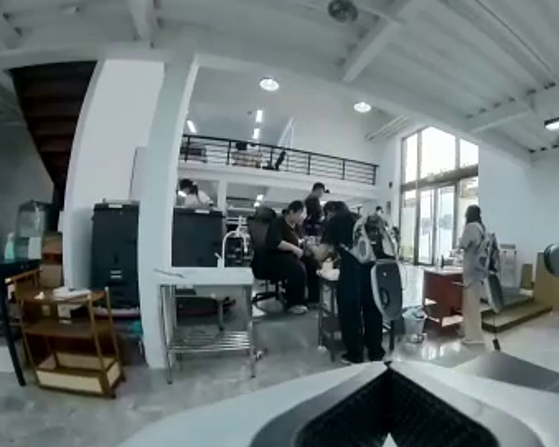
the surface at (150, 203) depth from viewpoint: 204.8 cm
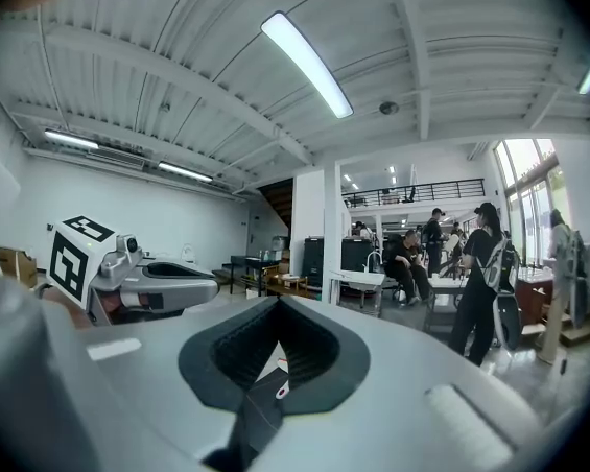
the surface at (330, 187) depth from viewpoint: 254.4 cm
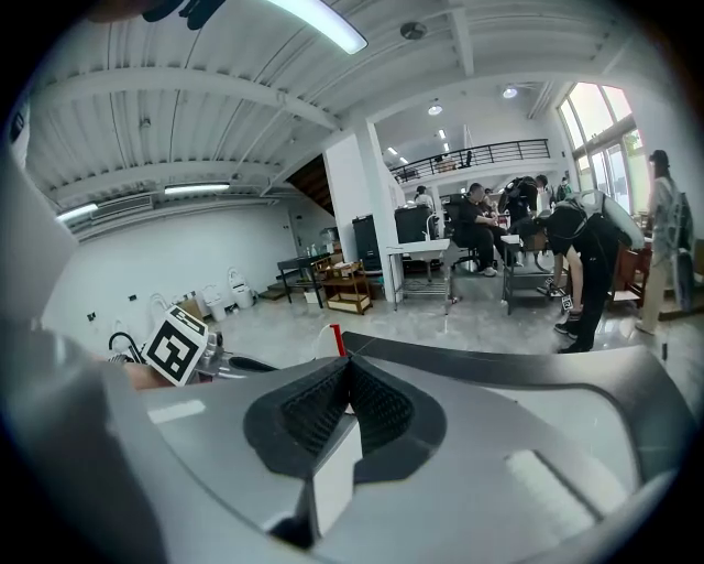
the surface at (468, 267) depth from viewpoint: 221.7 cm
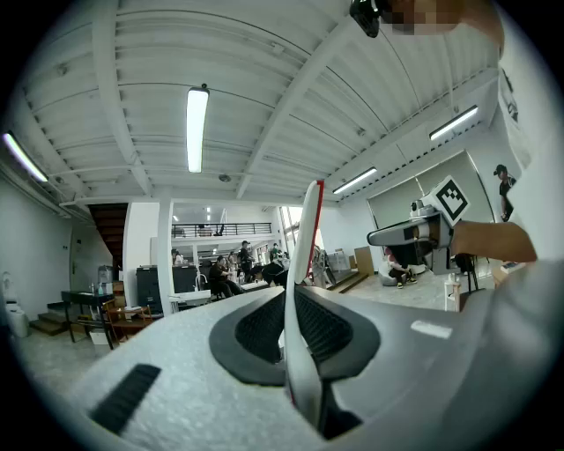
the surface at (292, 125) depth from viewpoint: 158.0 cm
